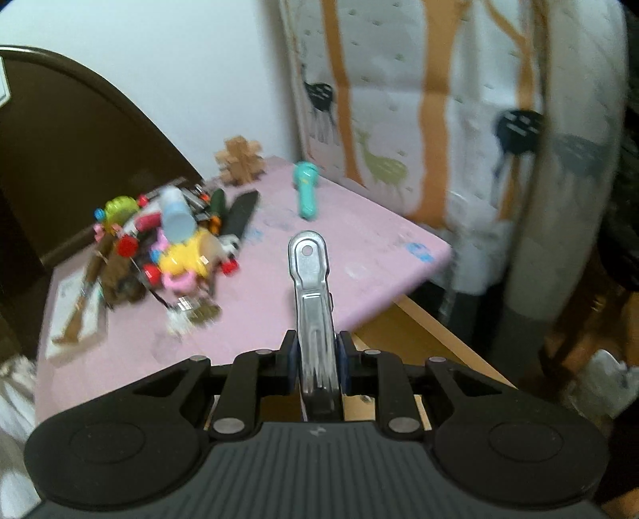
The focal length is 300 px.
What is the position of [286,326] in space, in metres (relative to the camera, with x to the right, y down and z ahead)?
(-0.024, 0.048, 0.238)

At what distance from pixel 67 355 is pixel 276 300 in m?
0.238

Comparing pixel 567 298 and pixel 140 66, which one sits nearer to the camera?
pixel 567 298

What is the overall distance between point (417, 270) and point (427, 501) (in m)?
0.245

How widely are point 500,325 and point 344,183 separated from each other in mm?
309

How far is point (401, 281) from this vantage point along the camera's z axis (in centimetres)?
26.1

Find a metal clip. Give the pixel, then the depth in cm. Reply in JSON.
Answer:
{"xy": [314, 304], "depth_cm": 14.4}

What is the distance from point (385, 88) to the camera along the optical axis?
25.5cm

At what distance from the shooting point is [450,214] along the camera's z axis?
292mm

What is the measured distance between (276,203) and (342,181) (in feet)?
0.321

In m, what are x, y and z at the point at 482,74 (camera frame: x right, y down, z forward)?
(0.143, -0.166, 0.188)

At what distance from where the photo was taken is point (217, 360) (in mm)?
219

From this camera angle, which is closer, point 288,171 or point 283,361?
point 283,361

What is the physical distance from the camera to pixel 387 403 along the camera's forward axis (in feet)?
0.228

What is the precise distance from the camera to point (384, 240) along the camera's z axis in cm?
30.3

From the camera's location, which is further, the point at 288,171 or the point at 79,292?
the point at 288,171

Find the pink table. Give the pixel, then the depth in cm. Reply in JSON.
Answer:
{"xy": [280, 288], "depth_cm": 27.2}

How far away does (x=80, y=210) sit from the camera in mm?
369

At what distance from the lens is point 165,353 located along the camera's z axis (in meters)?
0.227
